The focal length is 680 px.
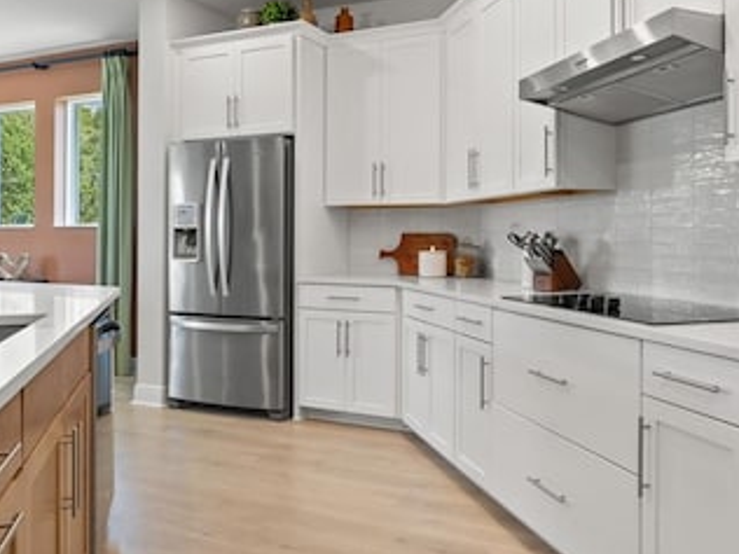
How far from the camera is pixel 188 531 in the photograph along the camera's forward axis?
2.74m

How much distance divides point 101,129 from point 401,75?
301cm

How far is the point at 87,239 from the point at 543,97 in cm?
489

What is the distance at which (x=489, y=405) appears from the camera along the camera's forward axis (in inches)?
111

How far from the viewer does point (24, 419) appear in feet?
4.60

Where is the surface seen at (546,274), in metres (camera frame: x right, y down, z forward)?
(0.83, -0.01, 3.10)

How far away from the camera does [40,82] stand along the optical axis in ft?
21.4

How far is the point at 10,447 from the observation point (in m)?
1.30

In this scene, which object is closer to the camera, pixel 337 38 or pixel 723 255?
pixel 723 255

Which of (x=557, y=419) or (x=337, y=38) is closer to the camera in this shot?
(x=557, y=419)

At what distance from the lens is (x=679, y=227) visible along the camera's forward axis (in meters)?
2.55

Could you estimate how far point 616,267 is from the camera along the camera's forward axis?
2.98m

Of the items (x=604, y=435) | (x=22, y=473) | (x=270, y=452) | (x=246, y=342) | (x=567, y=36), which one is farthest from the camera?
(x=246, y=342)

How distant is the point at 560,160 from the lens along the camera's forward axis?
9.22ft

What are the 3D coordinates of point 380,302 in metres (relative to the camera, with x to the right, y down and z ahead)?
(0.08, 0.14, 3.99)

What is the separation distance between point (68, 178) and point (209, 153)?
264cm

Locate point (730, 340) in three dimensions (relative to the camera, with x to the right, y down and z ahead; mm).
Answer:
(862, 150, 1553)

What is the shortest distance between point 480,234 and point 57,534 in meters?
3.05

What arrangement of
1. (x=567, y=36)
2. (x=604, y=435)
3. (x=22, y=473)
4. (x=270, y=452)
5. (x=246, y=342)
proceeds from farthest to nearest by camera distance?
(x=246, y=342), (x=270, y=452), (x=567, y=36), (x=604, y=435), (x=22, y=473)

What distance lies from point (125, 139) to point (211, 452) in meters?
3.15

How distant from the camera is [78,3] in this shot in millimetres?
5106

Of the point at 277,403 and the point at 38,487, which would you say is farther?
the point at 277,403

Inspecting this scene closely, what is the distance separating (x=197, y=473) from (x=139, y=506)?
0.41 meters
